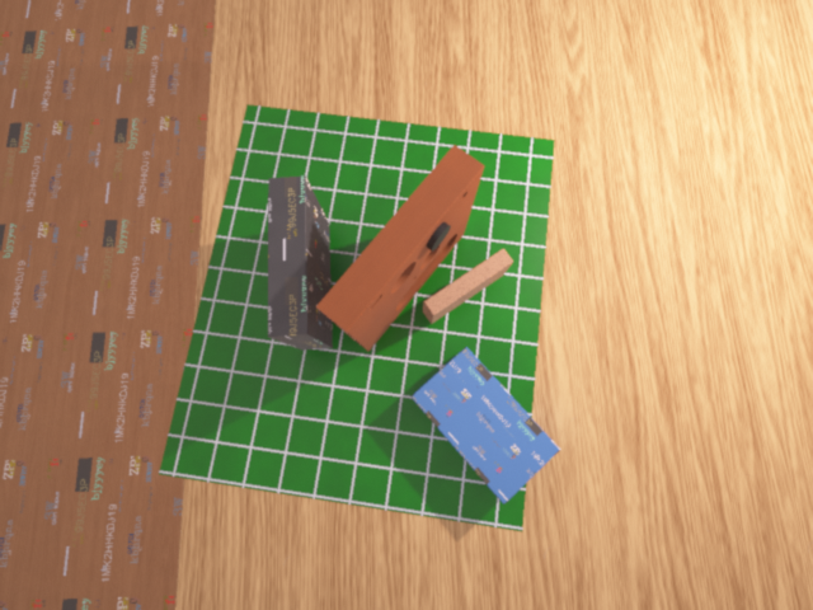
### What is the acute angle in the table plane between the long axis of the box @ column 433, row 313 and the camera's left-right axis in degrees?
34 deg

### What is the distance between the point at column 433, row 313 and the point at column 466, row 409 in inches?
4.1 inches

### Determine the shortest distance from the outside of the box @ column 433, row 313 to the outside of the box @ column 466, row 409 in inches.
1.8 inches

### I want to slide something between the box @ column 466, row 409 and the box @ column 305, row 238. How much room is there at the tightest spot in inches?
4.2 inches

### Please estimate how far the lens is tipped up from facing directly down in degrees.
12 deg

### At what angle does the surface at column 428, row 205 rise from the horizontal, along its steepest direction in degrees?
0 deg

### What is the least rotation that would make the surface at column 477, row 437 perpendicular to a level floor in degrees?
90 deg

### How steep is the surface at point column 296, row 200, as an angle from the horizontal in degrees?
0 deg

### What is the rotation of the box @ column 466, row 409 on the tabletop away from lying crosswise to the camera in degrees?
49 deg

